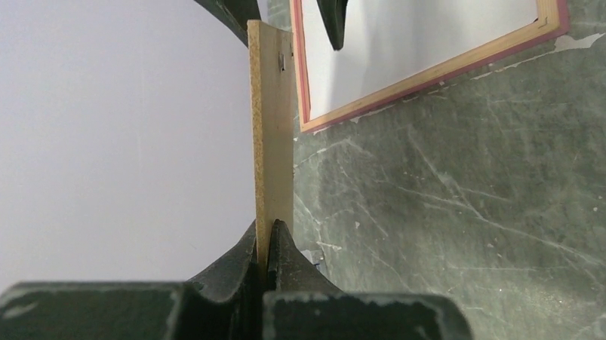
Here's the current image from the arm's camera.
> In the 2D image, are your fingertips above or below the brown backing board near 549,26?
Below
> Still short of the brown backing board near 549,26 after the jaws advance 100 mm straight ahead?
Yes
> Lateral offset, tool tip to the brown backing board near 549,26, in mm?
right by 245
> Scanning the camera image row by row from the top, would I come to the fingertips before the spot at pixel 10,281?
Yes
